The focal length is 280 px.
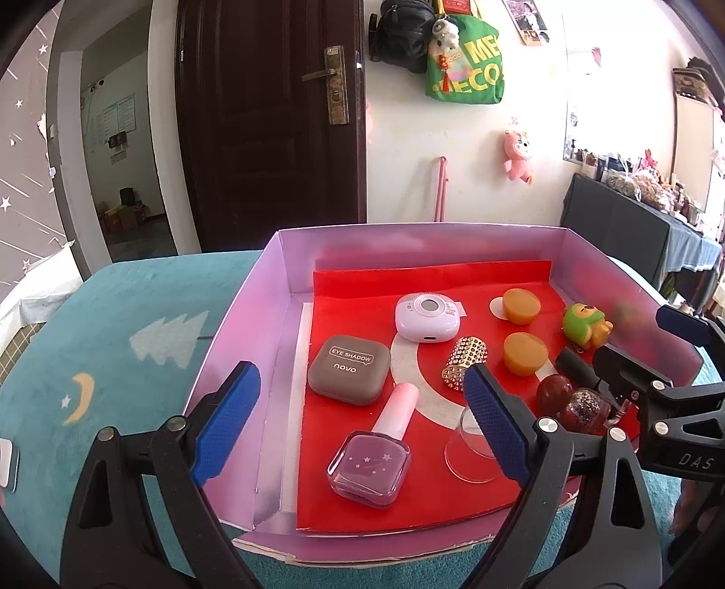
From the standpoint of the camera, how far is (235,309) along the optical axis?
14.5cm

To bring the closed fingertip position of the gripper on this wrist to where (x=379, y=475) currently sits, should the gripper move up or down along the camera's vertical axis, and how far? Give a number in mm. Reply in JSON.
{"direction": "down", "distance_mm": 51}

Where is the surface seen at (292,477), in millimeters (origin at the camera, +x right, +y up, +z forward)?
(-36, -103, 124)

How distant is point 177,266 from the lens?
0.335 m

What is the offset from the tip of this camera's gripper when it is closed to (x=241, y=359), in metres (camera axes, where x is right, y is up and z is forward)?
(-0.067, -0.005, 0.014)

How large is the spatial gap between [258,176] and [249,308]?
2.946 feet

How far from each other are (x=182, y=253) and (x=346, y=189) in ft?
3.328

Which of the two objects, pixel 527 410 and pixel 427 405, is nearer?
pixel 527 410

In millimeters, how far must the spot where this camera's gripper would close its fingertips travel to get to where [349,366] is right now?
44

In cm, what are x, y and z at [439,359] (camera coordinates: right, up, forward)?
(5.9, -5.2, 19.7)

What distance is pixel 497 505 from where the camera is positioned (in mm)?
100

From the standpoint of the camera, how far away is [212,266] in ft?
1.073

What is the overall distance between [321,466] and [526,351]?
158 mm

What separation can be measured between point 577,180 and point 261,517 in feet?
5.339

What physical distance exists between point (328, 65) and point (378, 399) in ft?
2.820

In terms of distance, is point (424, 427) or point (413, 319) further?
point (413, 319)

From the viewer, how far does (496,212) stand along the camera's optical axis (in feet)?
3.906

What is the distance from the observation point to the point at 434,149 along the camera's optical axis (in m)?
1.043

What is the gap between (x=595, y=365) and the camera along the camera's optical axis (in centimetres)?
10.6

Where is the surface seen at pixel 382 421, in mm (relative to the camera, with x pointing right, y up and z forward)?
(12, -71, 138)

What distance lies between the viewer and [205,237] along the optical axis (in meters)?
1.144

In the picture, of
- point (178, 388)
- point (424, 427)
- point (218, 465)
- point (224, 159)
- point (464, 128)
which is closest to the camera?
point (218, 465)

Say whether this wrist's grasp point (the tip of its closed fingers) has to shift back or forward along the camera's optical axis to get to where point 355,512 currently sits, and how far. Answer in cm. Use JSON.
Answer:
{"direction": "back", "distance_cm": 2.5}

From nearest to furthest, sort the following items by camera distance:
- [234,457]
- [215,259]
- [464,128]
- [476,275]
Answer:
[234,457]
[476,275]
[215,259]
[464,128]

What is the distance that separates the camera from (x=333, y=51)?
23.35 inches

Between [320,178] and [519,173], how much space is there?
0.858 metres

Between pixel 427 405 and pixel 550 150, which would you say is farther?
pixel 550 150
